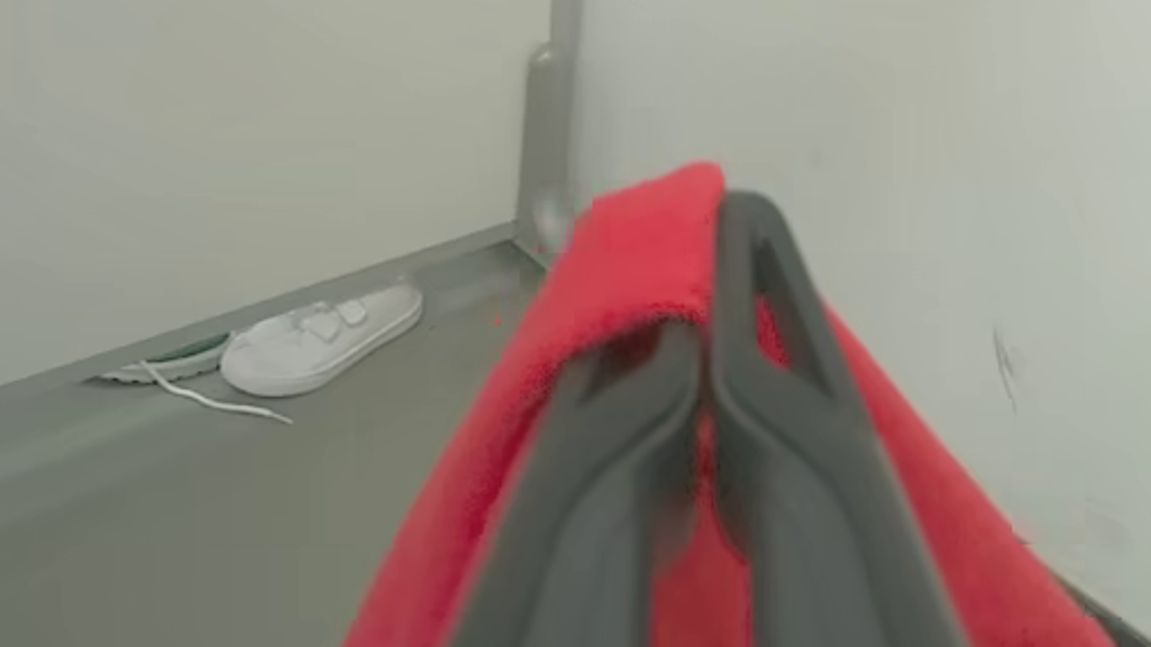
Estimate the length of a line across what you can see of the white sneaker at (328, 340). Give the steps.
True span ~ 16.8 cm
Edges: (226, 377), (419, 308)
Apparent span = sqrt((419 - 226)**2 + (377 - 308)**2) = 205 px
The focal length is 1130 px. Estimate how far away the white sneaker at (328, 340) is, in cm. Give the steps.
Depth = focal length * true span / apparent span = 1130 * 16.8 / 205 = 92.6 cm
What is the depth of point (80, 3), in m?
0.684
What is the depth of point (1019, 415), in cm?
73.3
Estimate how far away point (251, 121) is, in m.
0.796
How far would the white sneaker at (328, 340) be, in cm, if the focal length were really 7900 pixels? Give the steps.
Depth = focal length * true span / apparent span = 7900 * 16.8 / 205 = 647.4 cm
